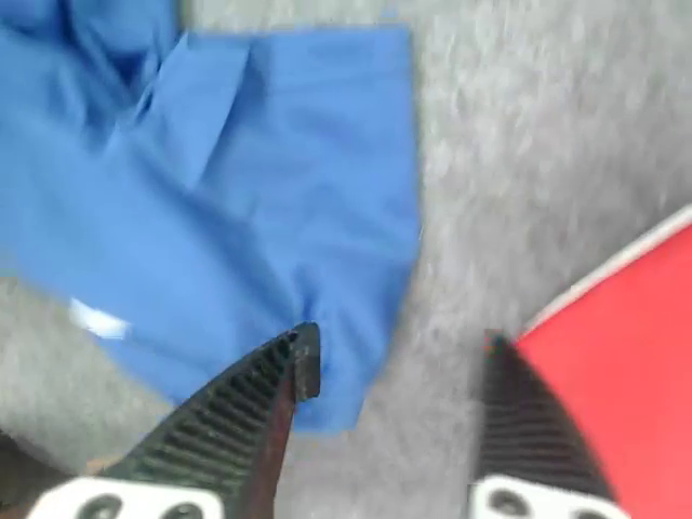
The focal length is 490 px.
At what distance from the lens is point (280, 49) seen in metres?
0.204

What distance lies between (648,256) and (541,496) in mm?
178

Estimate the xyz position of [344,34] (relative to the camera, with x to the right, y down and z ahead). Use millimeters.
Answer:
(1, -91, 203)

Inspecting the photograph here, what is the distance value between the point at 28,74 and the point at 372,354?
0.621 ft

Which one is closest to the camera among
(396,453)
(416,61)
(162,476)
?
(162,476)

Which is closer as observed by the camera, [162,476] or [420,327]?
[162,476]

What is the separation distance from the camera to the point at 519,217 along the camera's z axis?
9.24 inches

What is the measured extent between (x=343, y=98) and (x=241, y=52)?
45 millimetres

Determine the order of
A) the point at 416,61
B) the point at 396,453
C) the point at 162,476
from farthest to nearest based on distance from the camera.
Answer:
the point at 396,453
the point at 416,61
the point at 162,476

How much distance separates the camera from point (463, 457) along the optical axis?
0.277 m

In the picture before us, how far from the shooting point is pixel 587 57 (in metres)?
0.213

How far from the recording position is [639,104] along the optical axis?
220 mm

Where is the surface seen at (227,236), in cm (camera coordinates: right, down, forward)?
(-5.1, -0.8, 22.3)

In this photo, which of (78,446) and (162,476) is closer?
(162,476)

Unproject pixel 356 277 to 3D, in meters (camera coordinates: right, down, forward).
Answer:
(0.007, 0.011, 0.231)

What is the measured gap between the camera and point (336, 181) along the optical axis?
0.729 feet

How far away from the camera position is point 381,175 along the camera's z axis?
0.222 m

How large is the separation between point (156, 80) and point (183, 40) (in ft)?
0.066

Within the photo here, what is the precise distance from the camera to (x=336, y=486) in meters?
0.282

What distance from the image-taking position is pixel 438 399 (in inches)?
10.42

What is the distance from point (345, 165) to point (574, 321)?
0.407 ft

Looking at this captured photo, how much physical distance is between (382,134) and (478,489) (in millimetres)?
167
